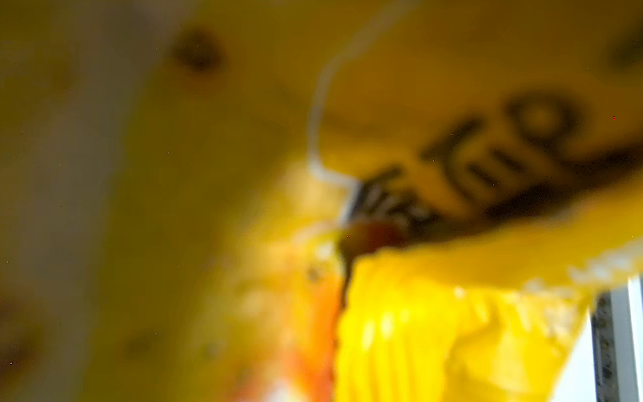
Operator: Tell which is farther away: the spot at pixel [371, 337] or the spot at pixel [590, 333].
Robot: The spot at pixel [590, 333]
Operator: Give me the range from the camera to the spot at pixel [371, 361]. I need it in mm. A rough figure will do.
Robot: 74 mm
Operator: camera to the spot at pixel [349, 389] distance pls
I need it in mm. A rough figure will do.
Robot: 71 mm
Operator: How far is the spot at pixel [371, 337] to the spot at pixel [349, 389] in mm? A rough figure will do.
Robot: 10 mm
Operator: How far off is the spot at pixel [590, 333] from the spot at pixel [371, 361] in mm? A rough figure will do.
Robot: 191 mm
